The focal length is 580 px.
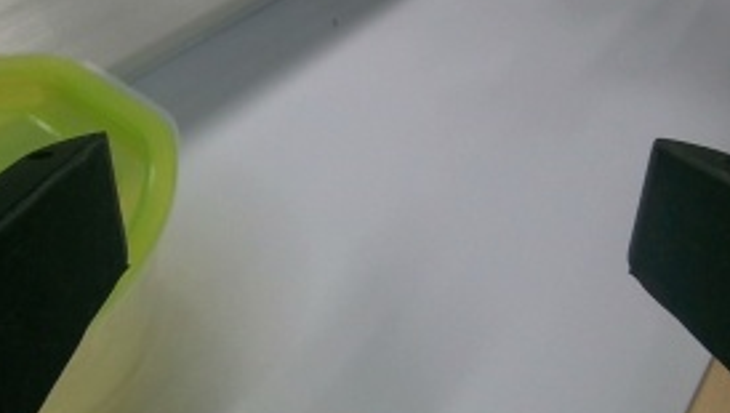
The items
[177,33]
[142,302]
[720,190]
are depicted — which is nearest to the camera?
[720,190]

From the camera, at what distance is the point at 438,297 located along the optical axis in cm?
19.9

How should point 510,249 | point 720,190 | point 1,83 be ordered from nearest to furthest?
point 720,190 → point 1,83 → point 510,249

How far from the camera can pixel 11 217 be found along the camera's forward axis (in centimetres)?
6.7

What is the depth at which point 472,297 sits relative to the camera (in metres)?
0.200

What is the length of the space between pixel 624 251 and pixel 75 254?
0.635 feet

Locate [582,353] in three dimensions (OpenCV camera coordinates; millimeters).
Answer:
(69, 47, 191)

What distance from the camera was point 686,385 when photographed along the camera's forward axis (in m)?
0.188

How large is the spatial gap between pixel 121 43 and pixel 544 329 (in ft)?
0.670

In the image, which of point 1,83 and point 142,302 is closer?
point 1,83

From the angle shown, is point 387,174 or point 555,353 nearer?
point 555,353

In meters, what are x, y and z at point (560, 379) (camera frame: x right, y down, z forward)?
(0.060, 0.054, 0.185)

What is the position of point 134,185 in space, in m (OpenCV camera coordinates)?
(-0.059, -0.005, 0.144)

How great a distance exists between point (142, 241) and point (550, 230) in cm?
15.1

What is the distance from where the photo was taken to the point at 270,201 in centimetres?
21.7

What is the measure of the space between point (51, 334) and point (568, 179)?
206 millimetres

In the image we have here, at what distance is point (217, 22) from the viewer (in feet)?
0.877

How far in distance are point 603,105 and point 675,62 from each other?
0.059 meters

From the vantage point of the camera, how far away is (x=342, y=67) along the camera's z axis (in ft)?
0.878

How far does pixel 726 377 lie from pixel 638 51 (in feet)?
0.553

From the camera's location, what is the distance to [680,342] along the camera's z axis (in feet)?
0.646

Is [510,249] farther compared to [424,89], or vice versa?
[424,89]

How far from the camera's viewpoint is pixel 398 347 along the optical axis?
0.186m
